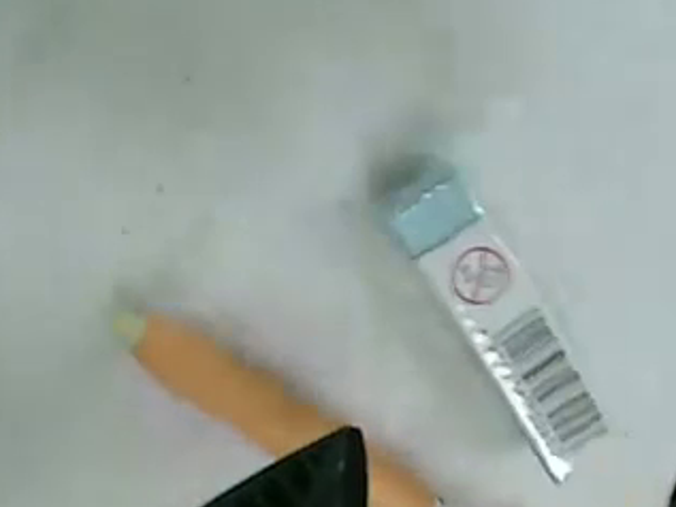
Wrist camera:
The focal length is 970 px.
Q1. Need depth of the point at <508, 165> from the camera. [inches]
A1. 8.1 inches

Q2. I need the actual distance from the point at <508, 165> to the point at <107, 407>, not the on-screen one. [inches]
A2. 4.0 inches

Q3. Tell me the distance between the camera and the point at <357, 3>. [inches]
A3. 7.5 inches

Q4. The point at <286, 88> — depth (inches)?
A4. 7.7 inches

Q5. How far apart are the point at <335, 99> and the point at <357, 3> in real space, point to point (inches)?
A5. 0.7 inches

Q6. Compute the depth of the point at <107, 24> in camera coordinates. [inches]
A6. 7.4 inches

